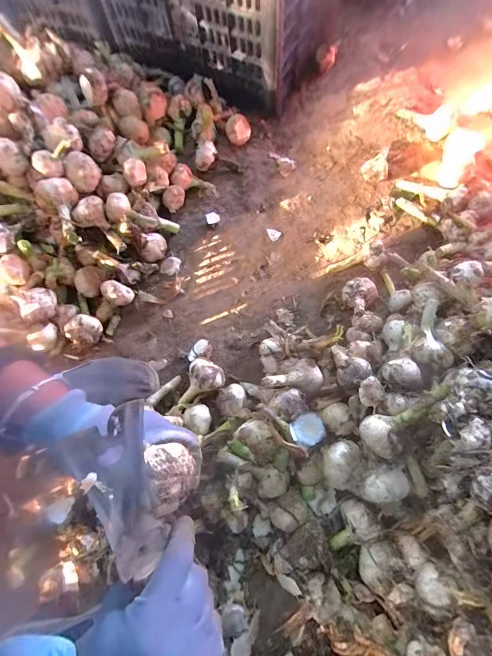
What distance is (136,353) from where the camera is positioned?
0.524 metres

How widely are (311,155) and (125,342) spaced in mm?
546

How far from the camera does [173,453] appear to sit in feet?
0.811

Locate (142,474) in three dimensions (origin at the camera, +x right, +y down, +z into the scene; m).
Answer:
(-0.076, 0.108, 0.226)

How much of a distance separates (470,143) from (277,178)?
36.0cm

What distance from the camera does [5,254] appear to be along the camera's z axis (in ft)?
1.535

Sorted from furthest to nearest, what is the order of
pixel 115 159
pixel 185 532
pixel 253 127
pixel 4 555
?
1. pixel 253 127
2. pixel 115 159
3. pixel 4 555
4. pixel 185 532

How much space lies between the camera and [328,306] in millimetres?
532

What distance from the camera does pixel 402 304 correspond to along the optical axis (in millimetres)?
483

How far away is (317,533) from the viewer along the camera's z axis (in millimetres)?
377

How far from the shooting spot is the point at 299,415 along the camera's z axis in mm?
397

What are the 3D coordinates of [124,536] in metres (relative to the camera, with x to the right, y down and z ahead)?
(-0.085, 0.145, 0.212)

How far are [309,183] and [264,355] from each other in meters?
0.390

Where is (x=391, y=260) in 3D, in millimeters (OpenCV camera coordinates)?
(261, -121, 547)

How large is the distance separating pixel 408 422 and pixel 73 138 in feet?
2.077

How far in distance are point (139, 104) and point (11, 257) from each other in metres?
0.399

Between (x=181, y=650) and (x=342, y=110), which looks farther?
(x=342, y=110)

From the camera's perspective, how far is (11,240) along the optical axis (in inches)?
17.96

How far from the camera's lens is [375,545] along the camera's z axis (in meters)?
0.377

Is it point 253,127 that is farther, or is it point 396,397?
point 253,127

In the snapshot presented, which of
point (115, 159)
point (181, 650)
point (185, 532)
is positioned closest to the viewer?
point (181, 650)

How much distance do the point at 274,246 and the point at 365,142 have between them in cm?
31.3

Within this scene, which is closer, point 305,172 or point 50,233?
point 50,233
